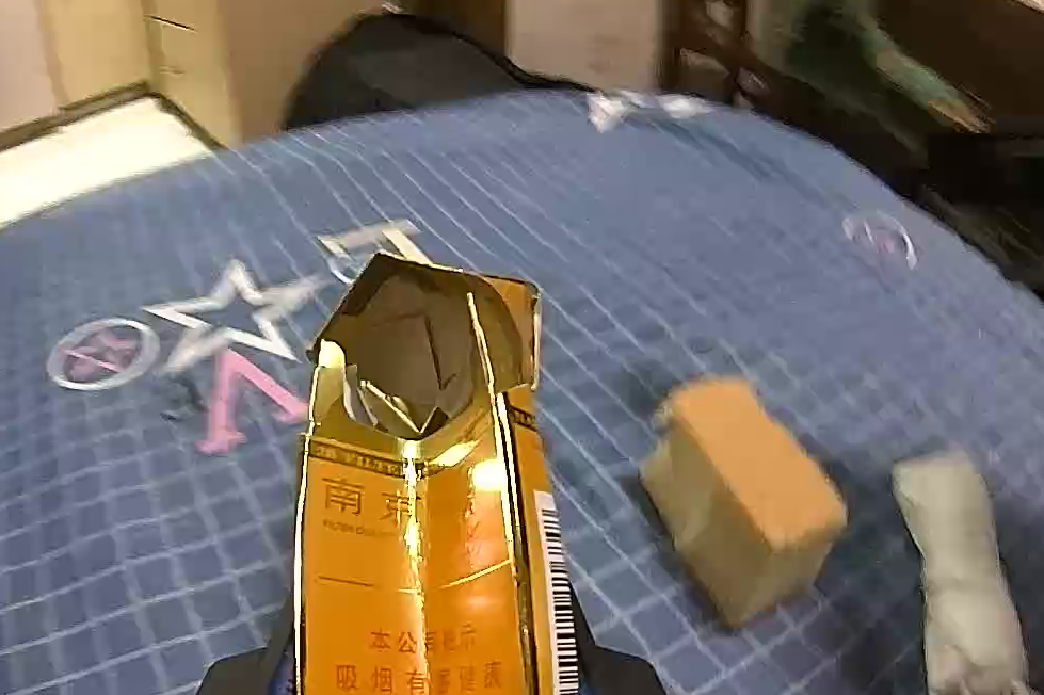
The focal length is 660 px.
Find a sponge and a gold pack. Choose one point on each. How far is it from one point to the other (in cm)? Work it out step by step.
Sponge: at (743, 497), depth ≈ 12.1 cm
Gold pack: at (423, 582), depth ≈ 10.2 cm
Difference across the image ≈ 6.5 cm
Depth difference = 12.1 − 10.2 = 1.9 cm
Distance = √(difference across the image² + depth difference²) = √(6.5² + 1.9²) = 6.8 cm
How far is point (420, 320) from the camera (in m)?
0.116
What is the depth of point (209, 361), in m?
0.192
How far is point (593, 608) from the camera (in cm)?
13.2
